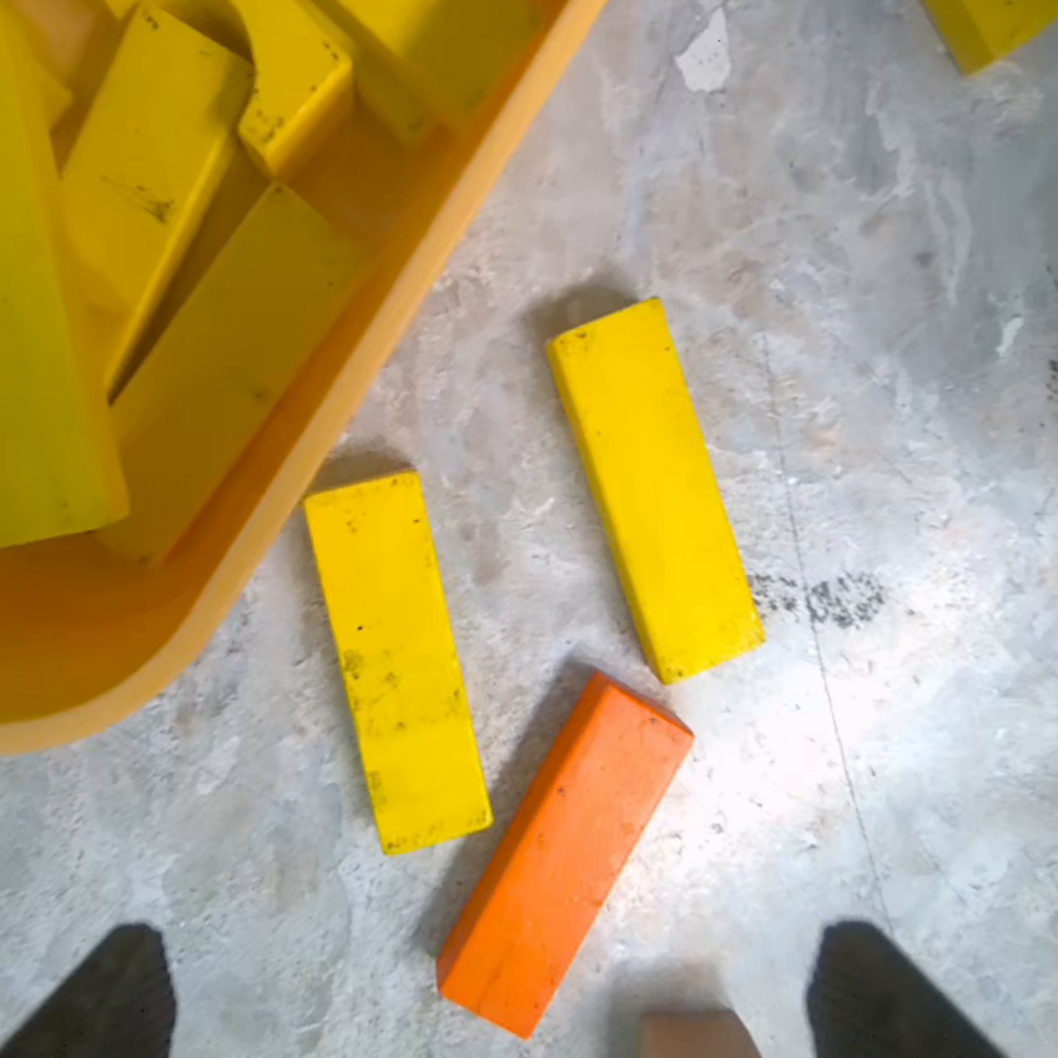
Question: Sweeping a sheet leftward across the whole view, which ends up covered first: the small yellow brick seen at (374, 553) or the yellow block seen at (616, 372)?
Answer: The yellow block.

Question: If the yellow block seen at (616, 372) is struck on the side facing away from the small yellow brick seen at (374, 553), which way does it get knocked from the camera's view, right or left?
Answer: Left.

